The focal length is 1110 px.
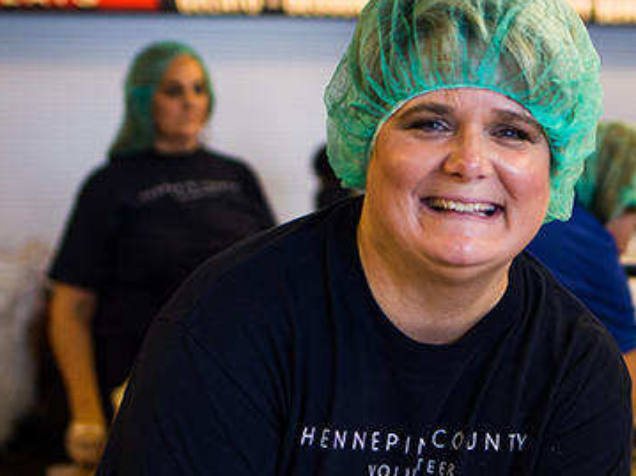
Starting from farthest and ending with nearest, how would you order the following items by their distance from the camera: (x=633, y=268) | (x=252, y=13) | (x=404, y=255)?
(x=252, y=13) → (x=633, y=268) → (x=404, y=255)

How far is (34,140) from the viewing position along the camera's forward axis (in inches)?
223

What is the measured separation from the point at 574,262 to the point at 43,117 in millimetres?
4201

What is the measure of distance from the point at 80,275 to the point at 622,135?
140 centimetres

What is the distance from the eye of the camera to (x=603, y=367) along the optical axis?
43.8 inches

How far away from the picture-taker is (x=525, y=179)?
1037mm

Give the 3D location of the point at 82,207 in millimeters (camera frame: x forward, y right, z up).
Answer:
(2851, -595, 74)

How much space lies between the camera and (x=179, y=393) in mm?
994

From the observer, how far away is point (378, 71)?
110cm

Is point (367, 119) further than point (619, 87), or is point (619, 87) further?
point (619, 87)

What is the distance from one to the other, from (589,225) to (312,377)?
1064 mm

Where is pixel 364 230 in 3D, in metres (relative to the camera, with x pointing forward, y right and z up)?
(1.08, 0.05, 0.01)

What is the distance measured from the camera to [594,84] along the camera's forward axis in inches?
44.7

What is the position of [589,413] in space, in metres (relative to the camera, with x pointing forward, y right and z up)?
(1.09, 0.27, -0.18)

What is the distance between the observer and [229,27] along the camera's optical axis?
5695 mm

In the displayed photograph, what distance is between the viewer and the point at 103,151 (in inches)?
225

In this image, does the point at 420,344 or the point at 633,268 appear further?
the point at 633,268

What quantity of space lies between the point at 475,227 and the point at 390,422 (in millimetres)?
204

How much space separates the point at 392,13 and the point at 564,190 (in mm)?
279

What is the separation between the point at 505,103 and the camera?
1061 mm

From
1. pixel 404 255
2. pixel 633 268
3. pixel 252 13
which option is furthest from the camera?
pixel 252 13

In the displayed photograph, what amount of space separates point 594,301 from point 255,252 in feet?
3.41

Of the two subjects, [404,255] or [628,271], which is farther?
[628,271]
